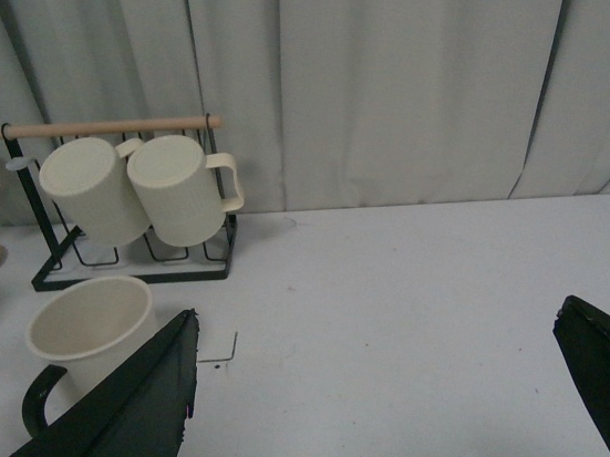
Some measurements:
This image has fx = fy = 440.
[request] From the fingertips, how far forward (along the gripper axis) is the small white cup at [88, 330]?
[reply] about 20.8 centimetres
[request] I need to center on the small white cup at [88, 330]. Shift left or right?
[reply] left
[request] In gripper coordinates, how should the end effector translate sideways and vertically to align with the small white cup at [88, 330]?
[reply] 21.9 centimetres left, then 21.5 centimetres down
